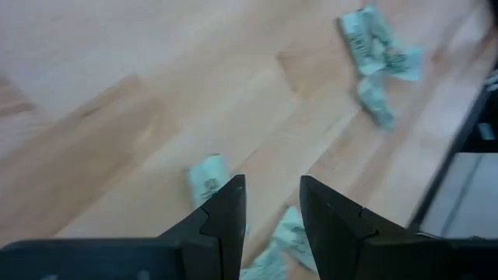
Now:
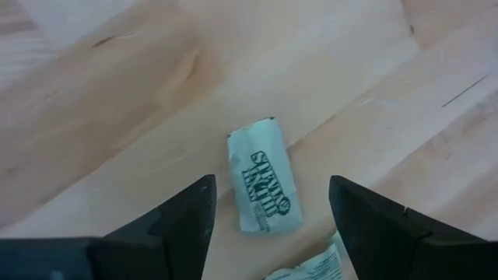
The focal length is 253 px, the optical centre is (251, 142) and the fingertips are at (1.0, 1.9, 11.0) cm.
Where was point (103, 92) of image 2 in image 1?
[90, 149]
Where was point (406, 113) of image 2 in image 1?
[302, 140]
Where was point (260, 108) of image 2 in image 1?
[207, 148]
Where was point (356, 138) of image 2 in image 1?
[274, 161]
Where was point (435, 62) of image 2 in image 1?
[313, 107]
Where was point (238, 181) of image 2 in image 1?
[199, 202]
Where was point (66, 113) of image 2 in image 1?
[59, 167]
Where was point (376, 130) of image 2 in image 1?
[285, 154]
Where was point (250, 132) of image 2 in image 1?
[203, 165]
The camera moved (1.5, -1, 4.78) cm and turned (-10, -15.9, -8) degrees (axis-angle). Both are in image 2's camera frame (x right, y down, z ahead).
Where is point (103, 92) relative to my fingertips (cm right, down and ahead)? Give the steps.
Same point in image 1: (90, 149)
Lens distortion: small
With the camera's turn undone = (90, 149) rotated by (10, 15.9, 8) degrees = (177, 91)
Parallax in x = 177 − 103 = 74 px
Pixels from centre = 177 − 251 = -74 px
Depth = (focal length × move right − pixels from centre × move ahead) ÷ parallax = (253 × 1.5 − (-74) × 4.78) ÷ 74 = (379.5 − (-353.72)) ÷ 74 = 733.22 ÷ 74 = 9.9 cm
Right of the camera = (x − centre x) × depth ÷ focal length = (103 − 251) × 9.9 ÷ 253 = -5.8 cm
Down from the camera = (y − centre y) × depth ÷ focal length = (92 − 142) × 9.9 ÷ 253 = -2.0 cm
Offset = (right, down, depth) − fingertips = (-5.8, -2.0, 9.9) − (1.0, 1.9, 11.0) = (-6.8, -3.9, -1.1) cm
Between the fingers? no
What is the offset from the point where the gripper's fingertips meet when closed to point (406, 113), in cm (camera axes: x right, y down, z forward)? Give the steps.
Same point in image 1: (302, 140)
Lens distortion: small
With the camera's turn undone = (302, 140) rotated by (10, 15.9, 8) degrees = (386, 106)
Parallax in x = 386 − 406 = -20 px
Pixels from centre = 386 − 251 = 135 px
Depth = (focal length × move right − pixels from centre × move ahead) ÷ parallax = (253 × 1.5 − 135 × 4.78) ÷ (-20) = (379.5 − 645.3) ÷ (-20) = -265.8 ÷ (-20) = 13.3 cm
Right of the camera = (x − centre x) × depth ÷ focal length = (406 − 251) × 13.3 ÷ 253 = 8.1 cm
Down from the camera = (y − centre y) × depth ÷ focal length = (113 − 142) × 13.3 ÷ 253 = -1.5 cm
Offset = (right, down, depth) − fingertips = (8.1, -1.5, 13.3) − (1.0, 1.9, 11.0) = (7.1, -3.4, 2.3) cm
Between the fingers? no
